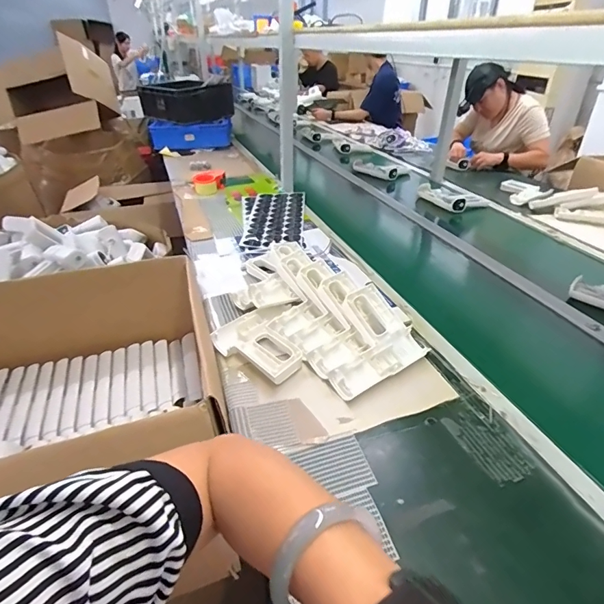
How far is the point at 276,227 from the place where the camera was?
1.328m

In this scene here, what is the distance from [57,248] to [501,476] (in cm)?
135.4

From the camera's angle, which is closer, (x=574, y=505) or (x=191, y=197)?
(x=574, y=505)

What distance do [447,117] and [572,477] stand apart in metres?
1.506

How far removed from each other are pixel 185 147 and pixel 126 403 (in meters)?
1.752

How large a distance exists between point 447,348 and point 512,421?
0.196 m

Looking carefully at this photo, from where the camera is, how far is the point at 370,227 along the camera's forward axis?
8.152 ft

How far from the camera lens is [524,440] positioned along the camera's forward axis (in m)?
0.621

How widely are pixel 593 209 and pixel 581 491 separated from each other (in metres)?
1.213

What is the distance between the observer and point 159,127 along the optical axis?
7.534 ft

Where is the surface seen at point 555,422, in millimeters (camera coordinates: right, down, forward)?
(1368, 648, 2202)

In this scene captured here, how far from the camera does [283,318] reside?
859mm

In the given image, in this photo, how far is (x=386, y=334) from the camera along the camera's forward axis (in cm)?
78.7

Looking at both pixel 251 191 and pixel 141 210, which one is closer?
pixel 251 191

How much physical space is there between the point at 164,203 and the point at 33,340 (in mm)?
1691

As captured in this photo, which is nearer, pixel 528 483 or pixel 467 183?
pixel 528 483

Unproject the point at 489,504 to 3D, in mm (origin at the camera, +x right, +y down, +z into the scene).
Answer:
(257, 277, 558)

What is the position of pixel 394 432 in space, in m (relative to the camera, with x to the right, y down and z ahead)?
(0.147, 0.206, 0.645)

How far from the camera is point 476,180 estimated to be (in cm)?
184.5

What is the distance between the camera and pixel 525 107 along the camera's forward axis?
6.023 feet

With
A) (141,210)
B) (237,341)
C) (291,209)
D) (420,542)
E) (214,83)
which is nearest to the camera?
(420,542)

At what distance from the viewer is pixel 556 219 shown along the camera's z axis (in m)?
1.409

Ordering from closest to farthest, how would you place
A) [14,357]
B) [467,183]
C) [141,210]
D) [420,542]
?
[420,542]
[14,357]
[467,183]
[141,210]
